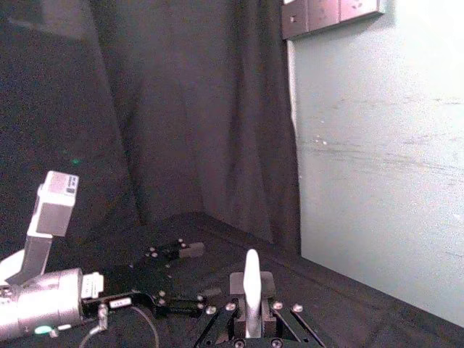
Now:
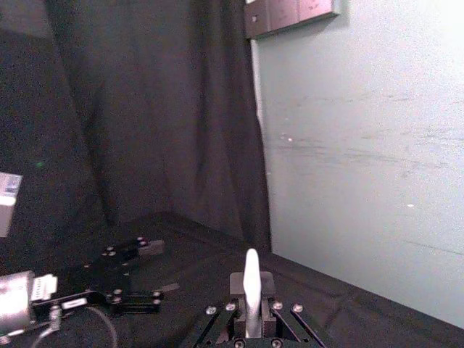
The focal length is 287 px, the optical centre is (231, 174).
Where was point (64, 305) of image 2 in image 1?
[111, 304]
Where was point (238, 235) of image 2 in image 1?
[267, 238]
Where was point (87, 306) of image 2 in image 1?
[132, 306]
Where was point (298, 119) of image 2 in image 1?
[334, 122]
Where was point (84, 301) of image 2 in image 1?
[129, 301]
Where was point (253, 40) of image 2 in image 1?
[289, 41]
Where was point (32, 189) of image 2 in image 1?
hidden
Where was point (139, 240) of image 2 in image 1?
[180, 242]
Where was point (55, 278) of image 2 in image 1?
[102, 277]
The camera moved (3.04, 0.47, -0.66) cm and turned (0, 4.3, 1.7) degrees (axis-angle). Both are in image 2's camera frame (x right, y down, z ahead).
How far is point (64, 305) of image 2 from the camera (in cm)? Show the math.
Same point in image 1: (111, 304)
Lens distortion: small
Corrected for the turn = (111, 304) rotated by (0, -4.3, -1.7) degrees = (89, 312)
Disparity in x = 89 - 64 = 25 px
Pixels from centre = 89 - 231 = -142 px
Depth = (focal length * move right - pixels from centre * move ahead) / disparity = (287 * 3.04 - (-142) * (-0.66)) / 25 = (872.48 - 93.72) / 25 = 778.76 / 25 = 31.2 cm
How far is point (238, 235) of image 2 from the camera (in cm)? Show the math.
Same point in image 1: (267, 238)
Lens distortion: small
Corrected for the turn = (267, 238) rotated by (0, -4.3, -1.7) degrees = (247, 237)
Disparity in x = 247 - 238 = 9 px, too small to triangulate
Estimated depth: about 95.6 cm
